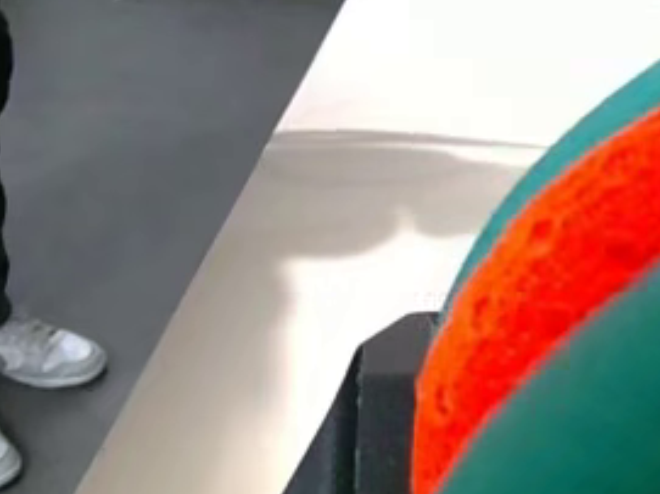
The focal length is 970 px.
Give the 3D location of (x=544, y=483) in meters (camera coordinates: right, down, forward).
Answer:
(0.013, 0.015, 0.059)

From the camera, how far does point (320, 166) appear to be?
434mm

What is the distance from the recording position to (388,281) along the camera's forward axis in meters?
0.37

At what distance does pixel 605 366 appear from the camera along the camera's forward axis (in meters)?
0.06

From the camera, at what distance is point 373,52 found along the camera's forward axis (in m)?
0.53

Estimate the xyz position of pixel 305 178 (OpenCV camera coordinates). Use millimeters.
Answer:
(-10, -30, 425)

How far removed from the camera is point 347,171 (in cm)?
43.2

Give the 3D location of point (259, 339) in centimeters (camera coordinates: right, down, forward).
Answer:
(-2.4, 3.3, 34.1)

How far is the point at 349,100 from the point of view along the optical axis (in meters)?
0.49

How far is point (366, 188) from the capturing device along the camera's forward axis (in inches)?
16.64

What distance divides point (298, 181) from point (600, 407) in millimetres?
368

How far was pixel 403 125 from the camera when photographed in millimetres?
471

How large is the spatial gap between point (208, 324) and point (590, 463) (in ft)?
0.97

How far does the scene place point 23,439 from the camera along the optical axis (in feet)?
4.25
